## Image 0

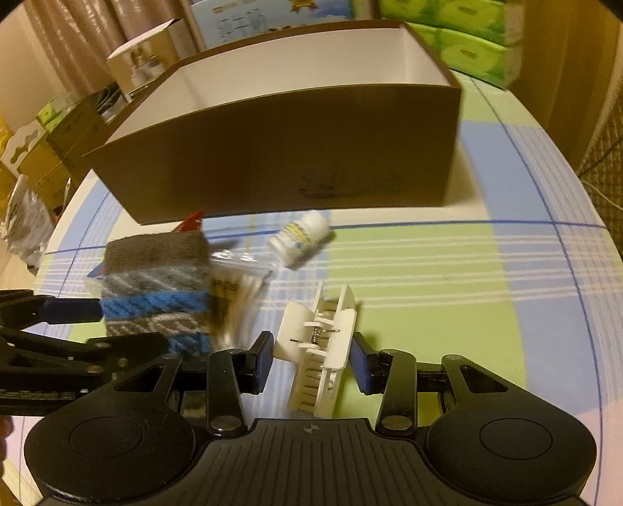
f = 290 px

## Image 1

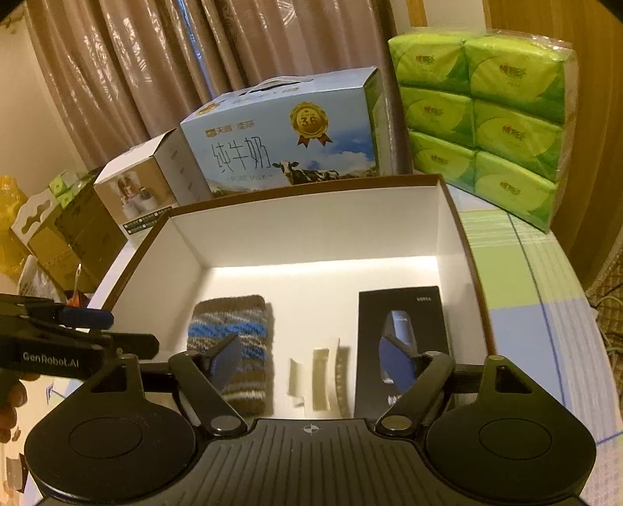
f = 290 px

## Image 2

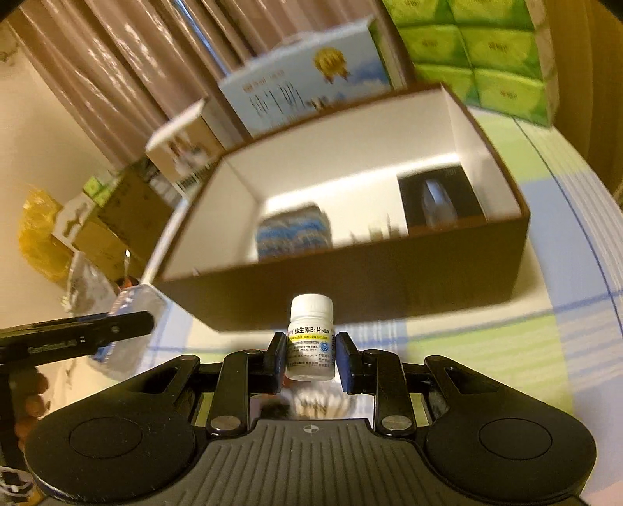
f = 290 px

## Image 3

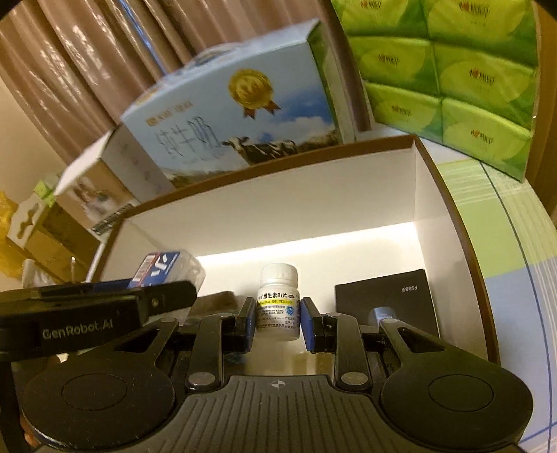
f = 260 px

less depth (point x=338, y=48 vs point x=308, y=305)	Point x=308, y=305
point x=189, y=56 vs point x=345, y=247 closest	Point x=345, y=247
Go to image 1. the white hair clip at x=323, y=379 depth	0.246 m
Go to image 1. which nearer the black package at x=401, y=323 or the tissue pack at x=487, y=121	The black package
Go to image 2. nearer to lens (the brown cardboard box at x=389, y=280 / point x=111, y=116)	The brown cardboard box at x=389, y=280
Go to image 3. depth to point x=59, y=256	0.832 m
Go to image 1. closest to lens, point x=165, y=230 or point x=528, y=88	Point x=528, y=88
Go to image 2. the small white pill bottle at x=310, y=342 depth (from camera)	0.133 m
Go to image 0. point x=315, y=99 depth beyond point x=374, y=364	0.078 m
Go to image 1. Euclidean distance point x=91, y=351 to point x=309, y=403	0.178 m
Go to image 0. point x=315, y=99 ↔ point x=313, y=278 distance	0.135 m
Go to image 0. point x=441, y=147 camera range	0.191 m
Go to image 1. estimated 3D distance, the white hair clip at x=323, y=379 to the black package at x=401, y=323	0.085 m
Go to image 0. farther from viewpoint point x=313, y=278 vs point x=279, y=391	Point x=313, y=278
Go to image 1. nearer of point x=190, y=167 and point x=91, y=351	Point x=91, y=351
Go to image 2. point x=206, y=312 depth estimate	0.311 m
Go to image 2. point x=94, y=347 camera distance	0.143 m
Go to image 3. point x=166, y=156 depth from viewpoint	0.342 m
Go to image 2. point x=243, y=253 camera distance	0.431 m
